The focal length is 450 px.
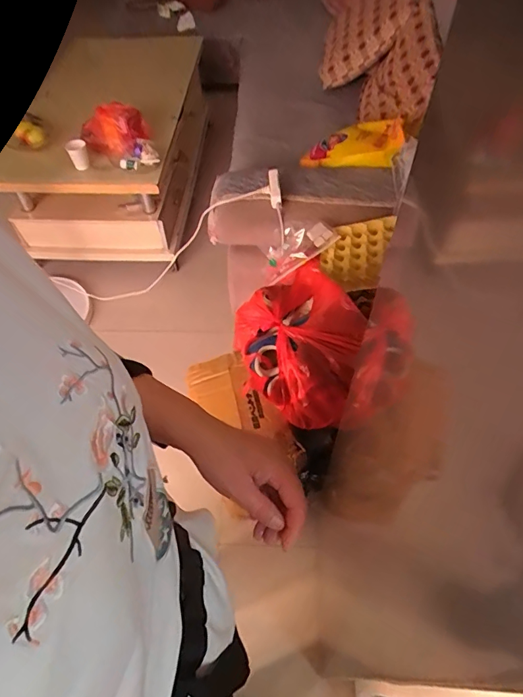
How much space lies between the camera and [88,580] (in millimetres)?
186

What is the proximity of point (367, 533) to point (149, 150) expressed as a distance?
55.40 inches

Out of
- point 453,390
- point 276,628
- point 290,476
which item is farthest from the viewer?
point 453,390

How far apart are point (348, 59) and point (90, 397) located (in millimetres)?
1841

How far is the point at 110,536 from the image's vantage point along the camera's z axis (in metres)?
0.207

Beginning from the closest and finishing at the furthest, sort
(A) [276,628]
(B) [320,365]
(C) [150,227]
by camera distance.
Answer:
(B) [320,365] → (A) [276,628] → (C) [150,227]

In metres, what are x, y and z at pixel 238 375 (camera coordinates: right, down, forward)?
(-0.057, 0.065, 1.102)

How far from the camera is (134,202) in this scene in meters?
1.715

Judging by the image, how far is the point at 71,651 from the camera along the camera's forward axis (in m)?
0.170

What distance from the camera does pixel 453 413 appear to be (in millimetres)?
1399

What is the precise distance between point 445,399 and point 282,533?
115.2 centimetres

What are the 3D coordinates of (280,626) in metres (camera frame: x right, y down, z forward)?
(0.049, 0.727, 1.181)

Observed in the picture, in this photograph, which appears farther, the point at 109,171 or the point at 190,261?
the point at 190,261

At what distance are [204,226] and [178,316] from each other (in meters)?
0.381

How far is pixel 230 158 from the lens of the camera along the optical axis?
5.762ft

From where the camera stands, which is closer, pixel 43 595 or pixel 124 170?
pixel 43 595

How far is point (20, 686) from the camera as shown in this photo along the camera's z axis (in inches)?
5.88

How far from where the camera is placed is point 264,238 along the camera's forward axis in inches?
53.37

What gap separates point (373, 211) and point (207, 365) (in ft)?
2.227

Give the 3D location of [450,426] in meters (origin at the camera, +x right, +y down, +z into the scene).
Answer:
(0.588, 0.243, 1.406)

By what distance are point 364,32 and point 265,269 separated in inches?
37.05

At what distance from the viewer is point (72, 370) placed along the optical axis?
0.228 meters

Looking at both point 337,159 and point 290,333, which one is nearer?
point 290,333
